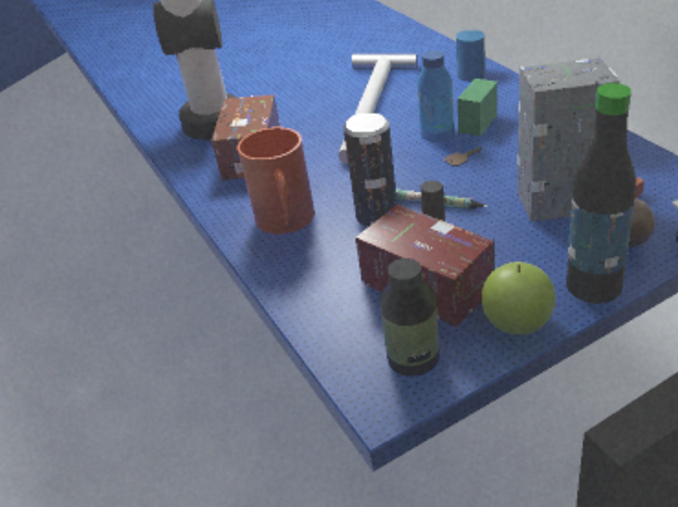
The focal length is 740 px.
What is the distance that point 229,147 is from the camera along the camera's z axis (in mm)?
1012

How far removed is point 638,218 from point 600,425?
1.803 feet

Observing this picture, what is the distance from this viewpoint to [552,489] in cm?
142.7

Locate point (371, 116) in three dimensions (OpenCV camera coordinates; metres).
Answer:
(0.038, -0.159, 0.858)

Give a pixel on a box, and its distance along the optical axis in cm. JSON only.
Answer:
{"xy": [239, 125], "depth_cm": 103.2}

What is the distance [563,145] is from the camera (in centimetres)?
81.7

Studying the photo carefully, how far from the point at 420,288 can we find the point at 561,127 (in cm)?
27.8

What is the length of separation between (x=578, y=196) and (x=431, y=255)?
15.8cm

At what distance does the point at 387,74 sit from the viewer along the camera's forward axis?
122.2 cm

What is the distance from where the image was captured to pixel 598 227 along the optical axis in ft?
2.292

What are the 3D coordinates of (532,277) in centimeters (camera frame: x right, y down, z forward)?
(18.7, 2.3, 70.5)

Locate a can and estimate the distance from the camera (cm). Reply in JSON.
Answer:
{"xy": [371, 167], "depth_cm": 85.4}

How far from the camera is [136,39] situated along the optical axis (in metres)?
1.503

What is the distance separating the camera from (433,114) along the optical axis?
1.030 meters

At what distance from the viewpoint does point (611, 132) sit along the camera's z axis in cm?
64.9
